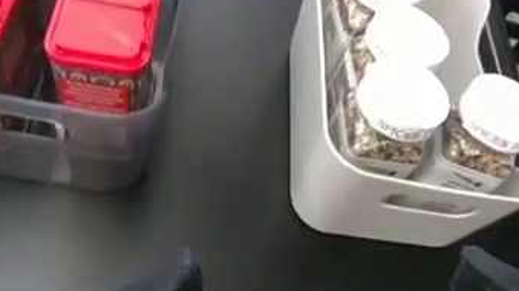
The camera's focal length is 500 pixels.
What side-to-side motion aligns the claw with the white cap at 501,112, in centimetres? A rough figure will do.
right 10 cm
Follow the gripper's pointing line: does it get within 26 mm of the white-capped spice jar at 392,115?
nope
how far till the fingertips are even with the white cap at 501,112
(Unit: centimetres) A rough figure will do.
16 cm
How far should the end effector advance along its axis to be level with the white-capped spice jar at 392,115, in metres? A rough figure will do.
0.14 m
